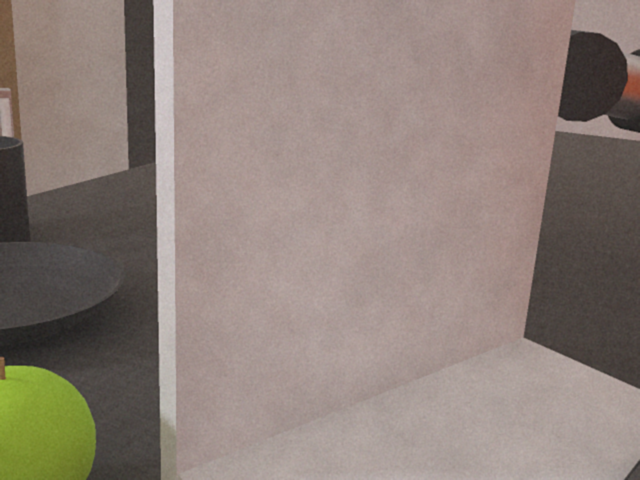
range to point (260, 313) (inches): 14.4
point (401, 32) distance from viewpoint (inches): 14.8
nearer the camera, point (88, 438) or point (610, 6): point (88, 438)
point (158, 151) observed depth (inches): 12.7
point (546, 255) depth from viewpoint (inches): 30.5
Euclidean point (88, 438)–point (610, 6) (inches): 122.6
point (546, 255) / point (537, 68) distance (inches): 14.0
